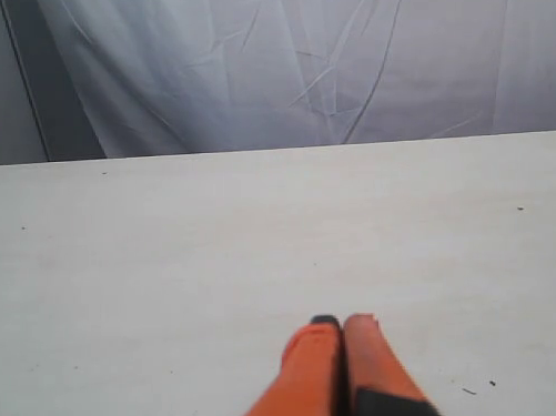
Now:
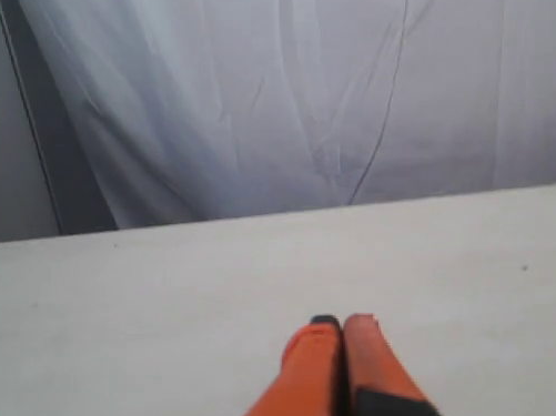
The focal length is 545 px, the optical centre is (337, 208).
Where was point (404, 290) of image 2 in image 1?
[398, 226]
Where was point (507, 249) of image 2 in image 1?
[503, 190]
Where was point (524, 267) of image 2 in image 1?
[519, 208]
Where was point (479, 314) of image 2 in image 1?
[473, 251]
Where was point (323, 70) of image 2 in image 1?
[322, 1]
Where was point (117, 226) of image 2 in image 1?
[105, 154]
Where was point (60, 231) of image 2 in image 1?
[47, 162]
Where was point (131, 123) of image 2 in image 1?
[120, 51]
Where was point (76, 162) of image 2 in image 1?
[62, 91]
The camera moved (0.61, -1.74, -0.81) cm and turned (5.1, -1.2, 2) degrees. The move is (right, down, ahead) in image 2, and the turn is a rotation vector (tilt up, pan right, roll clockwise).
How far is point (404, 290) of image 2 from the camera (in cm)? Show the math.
Match in image 1: (398, 226)
Lens distortion: small
With the camera's turn undone = (398, 226) rotated by (-5.1, 1.2, -2) degrees = (411, 273)
Parallax in y = 273 - 290 = -17 px
Pixels from centre = 273 - 208 = 65 px
Depth = (focal length * move down - pixels from centre * move ahead) / parallax = (545 * (-1.74) - 65 * (-0.81)) / (-17) = (-948.3 - (-52.65)) / (-17) = -895.65 / (-17) = 52.7 cm
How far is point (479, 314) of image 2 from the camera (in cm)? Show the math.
Match in image 1: (473, 251)
Lens distortion: small
With the camera's turn undone = (473, 251) rotated by (-5.1, 1.2, -2) degrees = (489, 296)
Parallax in y = 296 - 314 = -18 px
Pixels from centre = 296 - 208 = 88 px
Depth = (focal length * move down - pixels from centre * move ahead) / parallax = (545 * (-1.74) - 88 * (-0.81)) / (-18) = (-948.3 - (-71.28)) / (-18) = -877.02 / (-18) = 48.7 cm
